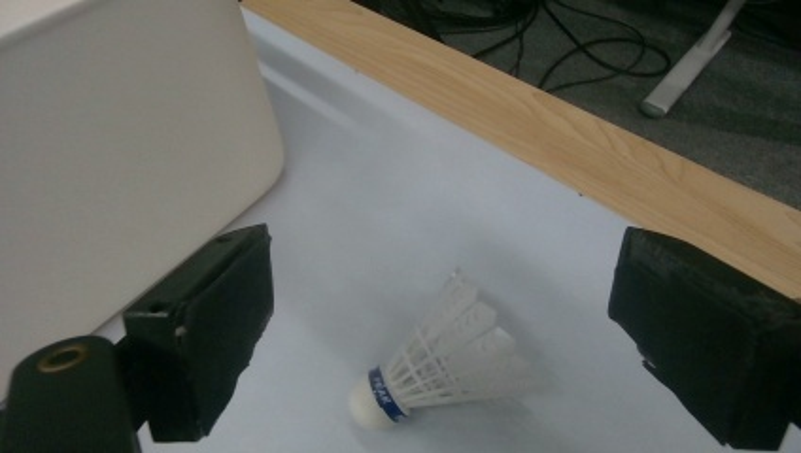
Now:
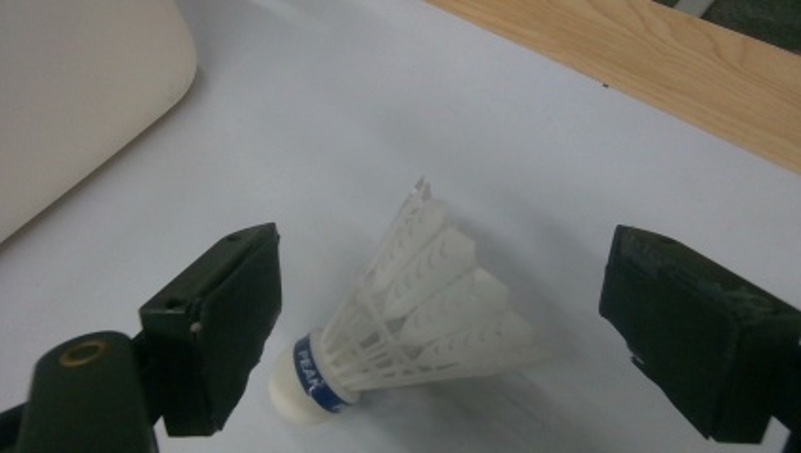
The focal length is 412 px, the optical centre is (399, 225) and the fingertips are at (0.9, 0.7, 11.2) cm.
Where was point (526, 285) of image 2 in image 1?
[526, 339]
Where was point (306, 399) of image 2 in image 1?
[379, 410]
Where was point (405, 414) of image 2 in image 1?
[439, 428]
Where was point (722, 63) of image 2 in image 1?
[666, 177]
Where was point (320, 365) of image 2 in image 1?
[388, 387]
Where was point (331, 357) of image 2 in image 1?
[396, 382]
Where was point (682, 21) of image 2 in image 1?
[638, 143]
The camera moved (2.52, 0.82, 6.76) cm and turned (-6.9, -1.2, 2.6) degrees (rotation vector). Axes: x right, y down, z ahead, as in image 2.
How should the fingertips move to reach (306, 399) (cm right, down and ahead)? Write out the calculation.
In image 1: (379, 410)
Lens distortion: small
With the camera's turn undone = (379, 410) rotated by (6.9, 1.2, -2.6) degrees = (395, 354)
Parallax in x = 395 − 306 = 89 px
Pixels from centre = 395 − 399 = -4 px
Depth = (focal length × move right − pixels from centre × move ahead) / parallax = (412 × 2.52 − (-4) × 6.76) / 89 = (1038.24 − (-27.04)) / 89 = 1065.28 / 89 = 12.0 cm
Right of the camera = (x − centre x) × depth / focal length = (306 − 399) × 12.0 / 412 = -2.7 cm
Down from the camera = (y − centre y) × depth / focal length = (399 − 225) × 12.0 / 412 = 5.1 cm
From the fingertips = (right, down, depth) − fingertips = (-2.7, 5.1, 12.0) − (0.9, 0.7, 11.2) = (-3.6, 4.4, 0.8) cm
Would closing now pinch that exact spot? no
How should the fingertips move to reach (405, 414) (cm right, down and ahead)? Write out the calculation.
In image 1: (439, 428)
Lens distortion: small
With the camera's turn undone = (439, 428) rotated by (6.9, 1.2, -2.6) degrees = (453, 368)
Parallax in x = 453 − 405 = 48 px
Pixels from centre = 453 − 399 = 54 px
Depth = (focal length × move right − pixels from centre × move ahead) / parallax = (412 × 2.52 − 54 × 6.76) / 48 = (1038.24 − 365.04) / 48 = 673.2 / 48 = 14.0 cm
Right of the camera = (x − centre x) × depth / focal length = (405 − 399) × 14.0 / 412 = 0.2 cm
Down from the camera = (y − centre y) × depth / focal length = (414 − 225) × 14.0 / 412 = 6.4 cm
From the fingertips = (right, down, depth) − fingertips = (0.2, 6.4, 14.0) − (0.9, 0.7, 11.2) = (-0.7, 5.7, 2.8) cm
Would closing now pinch that exact spot? no
